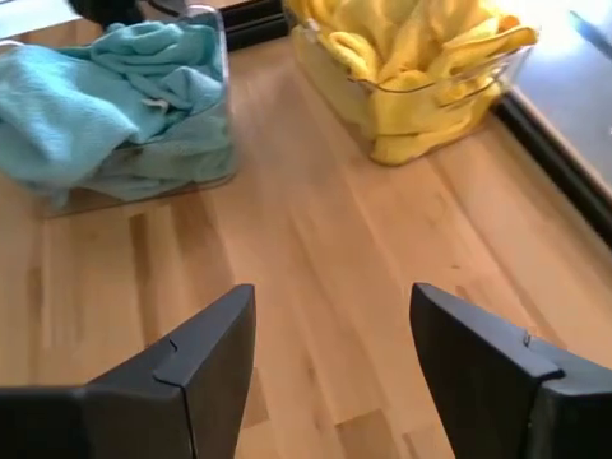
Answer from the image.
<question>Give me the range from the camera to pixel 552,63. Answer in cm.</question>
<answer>About 174.4 centimeters</answer>
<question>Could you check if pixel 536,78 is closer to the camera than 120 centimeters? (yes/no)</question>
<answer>No</answer>
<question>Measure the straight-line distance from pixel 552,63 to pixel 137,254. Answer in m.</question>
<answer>About 1.950 meters</answer>
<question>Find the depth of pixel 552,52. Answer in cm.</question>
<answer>About 177.8 centimeters</answer>
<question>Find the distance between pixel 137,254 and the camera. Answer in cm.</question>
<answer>About 39.6 centimeters</answer>
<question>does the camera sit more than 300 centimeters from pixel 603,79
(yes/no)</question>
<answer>No</answer>
